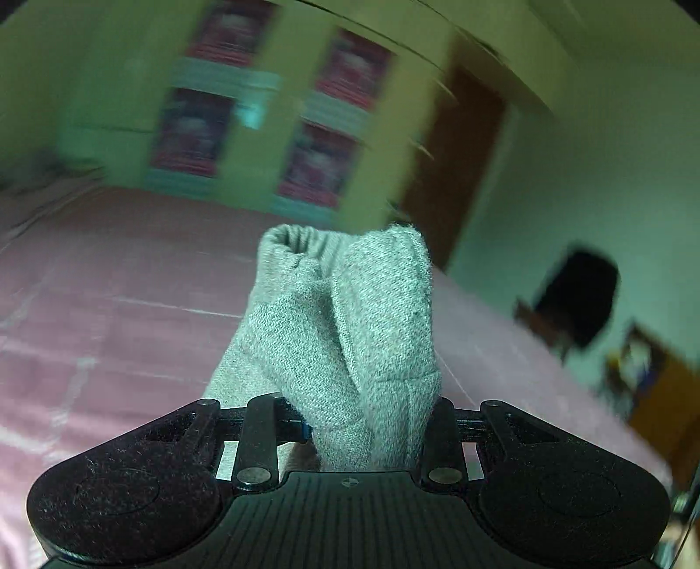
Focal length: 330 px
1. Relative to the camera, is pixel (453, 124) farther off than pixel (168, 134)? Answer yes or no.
yes
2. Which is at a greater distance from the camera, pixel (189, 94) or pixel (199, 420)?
pixel (189, 94)
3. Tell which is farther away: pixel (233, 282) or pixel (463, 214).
pixel (463, 214)
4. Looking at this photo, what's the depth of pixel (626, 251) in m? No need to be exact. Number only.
1.7
